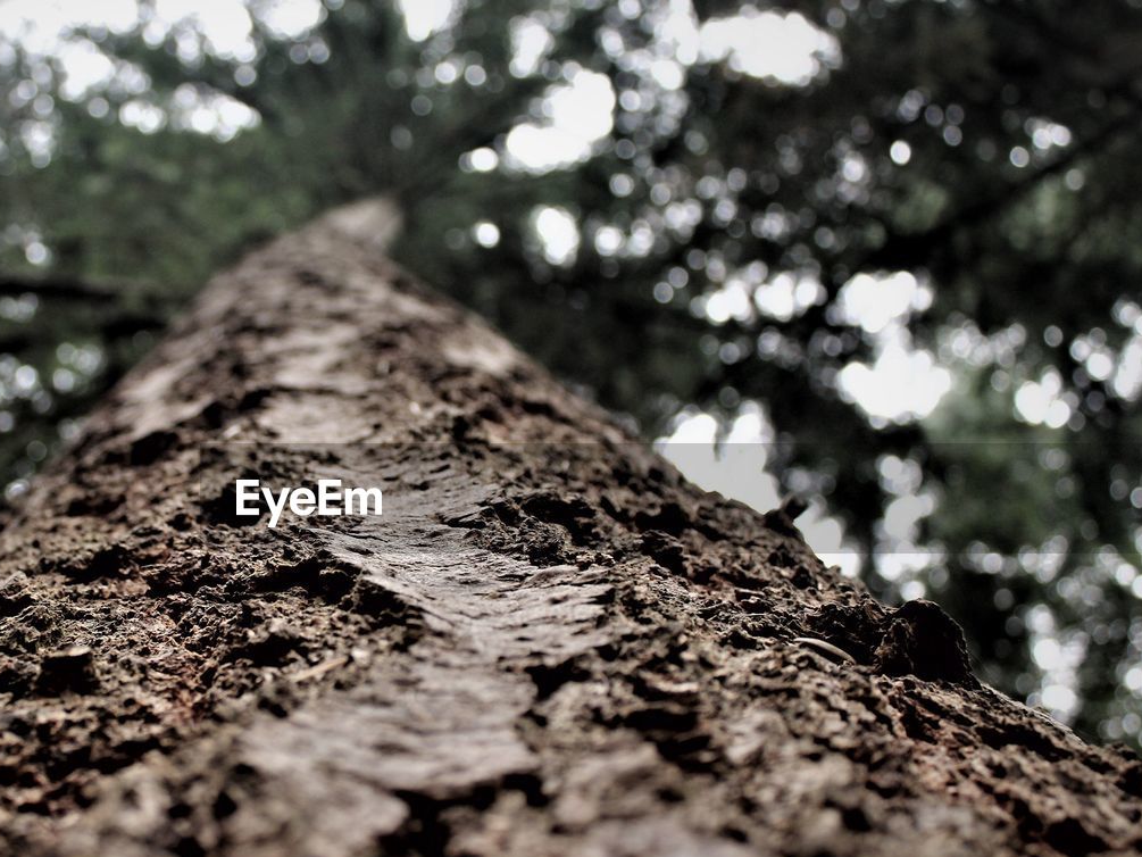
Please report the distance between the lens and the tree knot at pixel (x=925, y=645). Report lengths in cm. 35.1 centimetres
